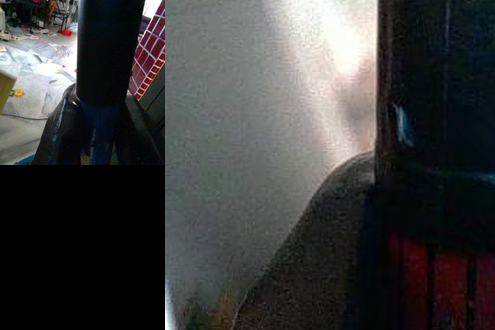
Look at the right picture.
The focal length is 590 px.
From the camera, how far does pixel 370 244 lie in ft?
0.23

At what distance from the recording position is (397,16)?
0.07 metres

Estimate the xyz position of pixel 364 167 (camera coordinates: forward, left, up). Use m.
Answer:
(0.079, -0.005, 0.000)

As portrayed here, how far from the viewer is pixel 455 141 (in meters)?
0.06

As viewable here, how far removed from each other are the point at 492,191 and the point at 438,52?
16 millimetres

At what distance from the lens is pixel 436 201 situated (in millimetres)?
66

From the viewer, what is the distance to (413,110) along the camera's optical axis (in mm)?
65

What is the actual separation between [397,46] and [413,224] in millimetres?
21

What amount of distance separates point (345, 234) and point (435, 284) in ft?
0.04

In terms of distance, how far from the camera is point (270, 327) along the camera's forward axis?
62 millimetres

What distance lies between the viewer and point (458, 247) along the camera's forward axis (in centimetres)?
6.6

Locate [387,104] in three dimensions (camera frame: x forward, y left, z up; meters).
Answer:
(0.068, -0.007, 0.007)

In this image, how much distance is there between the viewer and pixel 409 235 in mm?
69

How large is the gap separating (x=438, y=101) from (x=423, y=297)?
0.079 feet

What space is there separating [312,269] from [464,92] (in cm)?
2.5

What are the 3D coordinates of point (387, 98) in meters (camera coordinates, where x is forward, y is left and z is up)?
(0.068, -0.007, 0.008)

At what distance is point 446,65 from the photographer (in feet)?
0.20
